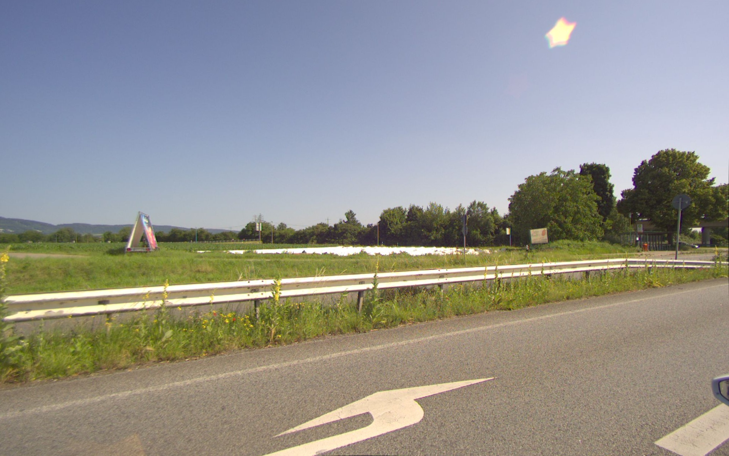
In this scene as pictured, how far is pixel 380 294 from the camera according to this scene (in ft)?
24.3

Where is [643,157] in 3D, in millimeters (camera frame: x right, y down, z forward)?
(43601, -11046, 59122)

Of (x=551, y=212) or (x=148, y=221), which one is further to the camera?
(x=551, y=212)

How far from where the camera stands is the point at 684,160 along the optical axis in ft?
172

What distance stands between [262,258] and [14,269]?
9747mm

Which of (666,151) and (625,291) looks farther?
(666,151)

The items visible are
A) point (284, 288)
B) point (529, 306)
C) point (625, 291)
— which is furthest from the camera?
point (625, 291)

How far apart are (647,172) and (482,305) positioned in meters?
61.9

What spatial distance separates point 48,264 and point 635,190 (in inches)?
2638

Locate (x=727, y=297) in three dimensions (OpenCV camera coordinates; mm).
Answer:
(8421, 1500, 8745)

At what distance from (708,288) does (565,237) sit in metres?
36.5

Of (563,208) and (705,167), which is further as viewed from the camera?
(705,167)

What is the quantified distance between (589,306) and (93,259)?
18.5 meters

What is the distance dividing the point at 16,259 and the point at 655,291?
22.9 metres

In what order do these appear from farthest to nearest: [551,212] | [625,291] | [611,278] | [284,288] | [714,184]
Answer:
[714,184] > [551,212] > [611,278] > [625,291] > [284,288]

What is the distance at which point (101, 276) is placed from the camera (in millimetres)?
15016

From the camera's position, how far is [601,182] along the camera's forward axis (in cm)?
5582

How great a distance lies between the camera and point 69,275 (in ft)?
48.4

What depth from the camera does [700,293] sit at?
929 centimetres

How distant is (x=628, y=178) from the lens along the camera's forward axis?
6003 cm

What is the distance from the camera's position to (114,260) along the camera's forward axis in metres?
16.7

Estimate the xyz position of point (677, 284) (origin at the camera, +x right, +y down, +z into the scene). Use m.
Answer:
(8.76, 1.46, 10.55)

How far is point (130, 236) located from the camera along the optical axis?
911 inches
